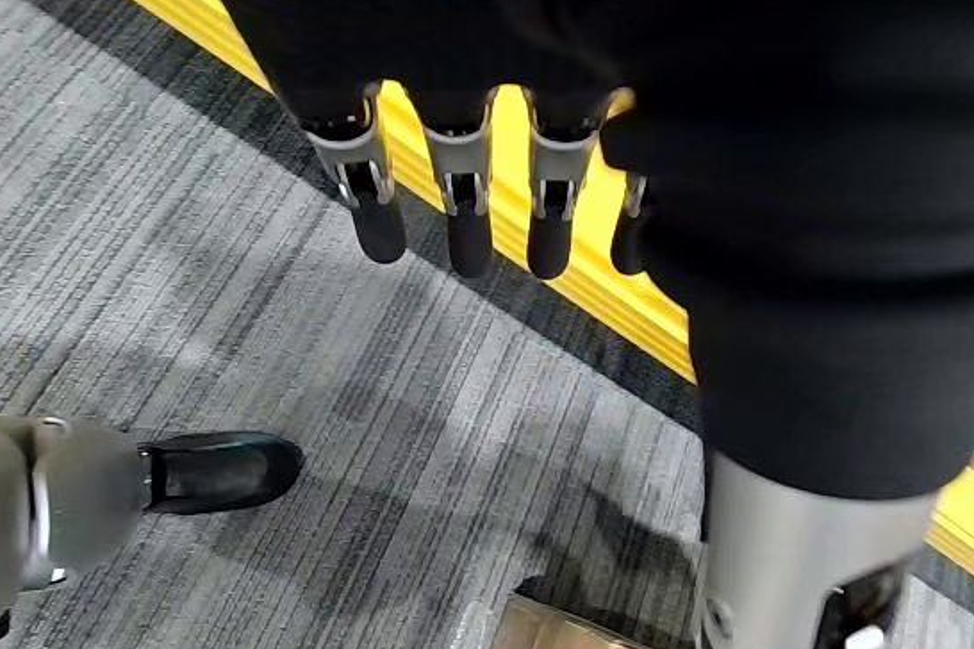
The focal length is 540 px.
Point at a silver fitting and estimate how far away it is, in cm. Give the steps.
Location: (366, 150)
Edges: (329, 173), (385, 146)
Size in pixels = √((385 - 329)² + (173 - 146)²) = 62 px
True size ≈ 1.5 cm
Distance from the camera = focal length × true size / size in pixels = 540 × 1.5 / 62 = 13.1 cm
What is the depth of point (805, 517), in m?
0.074
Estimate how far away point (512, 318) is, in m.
0.699
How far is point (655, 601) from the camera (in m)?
0.716
